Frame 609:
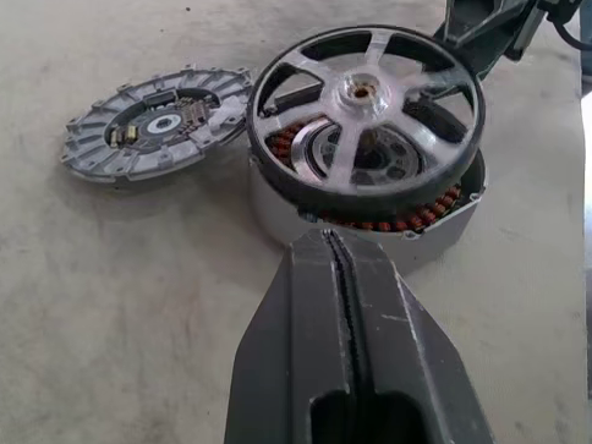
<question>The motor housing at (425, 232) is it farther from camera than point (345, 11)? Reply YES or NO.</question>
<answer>NO</answer>
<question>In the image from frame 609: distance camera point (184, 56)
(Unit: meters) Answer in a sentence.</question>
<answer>Point (184, 56) has a depth from the camera of 0.266m.</answer>
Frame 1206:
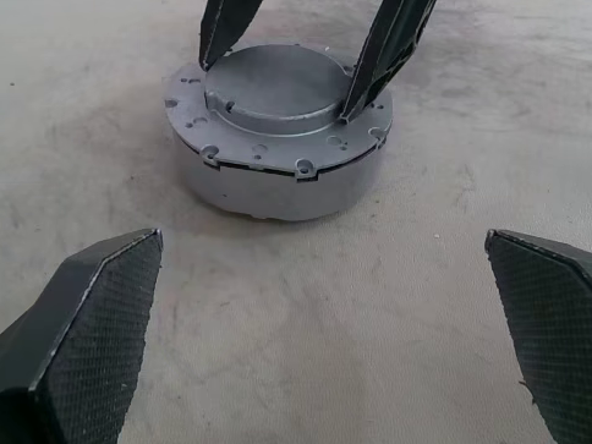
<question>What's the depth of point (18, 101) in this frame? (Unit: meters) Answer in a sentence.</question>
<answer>Point (18, 101) has a depth from the camera of 0.237m.</answer>
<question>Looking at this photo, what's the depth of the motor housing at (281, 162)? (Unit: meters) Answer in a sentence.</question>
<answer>The distance from the camera to the motor housing at (281, 162) is 0.169m.</answer>
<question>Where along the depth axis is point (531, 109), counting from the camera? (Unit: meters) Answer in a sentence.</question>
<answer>The estimated depth of point (531, 109) from the camera is 0.251m.</answer>
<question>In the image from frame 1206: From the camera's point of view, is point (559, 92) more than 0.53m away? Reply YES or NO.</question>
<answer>NO</answer>
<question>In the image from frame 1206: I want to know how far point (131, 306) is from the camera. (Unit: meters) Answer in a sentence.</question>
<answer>Looking through the camera, point (131, 306) is about 0.085m away.</answer>
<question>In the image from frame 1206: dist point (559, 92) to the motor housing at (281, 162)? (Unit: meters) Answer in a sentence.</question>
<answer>As the crow flies, point (559, 92) to the motor housing at (281, 162) is 0.182m.</answer>
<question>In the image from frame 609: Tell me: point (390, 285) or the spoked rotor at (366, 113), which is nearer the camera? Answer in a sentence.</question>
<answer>Between point (390, 285) and the spoked rotor at (366, 113), the lens is nearest to point (390, 285).</answer>
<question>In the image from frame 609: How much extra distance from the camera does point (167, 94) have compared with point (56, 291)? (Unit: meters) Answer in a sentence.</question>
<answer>Point (167, 94) is more remote from the camera than point (56, 291) by 0.063m.</answer>
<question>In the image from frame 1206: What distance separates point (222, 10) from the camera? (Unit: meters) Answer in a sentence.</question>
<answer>The estimated depth of point (222, 10) from the camera is 0.203m.</answer>
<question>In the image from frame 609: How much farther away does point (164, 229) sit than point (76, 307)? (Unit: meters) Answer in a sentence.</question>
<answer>Along the optical axis, point (164, 229) lies beyond point (76, 307) by 0.025m.</answer>
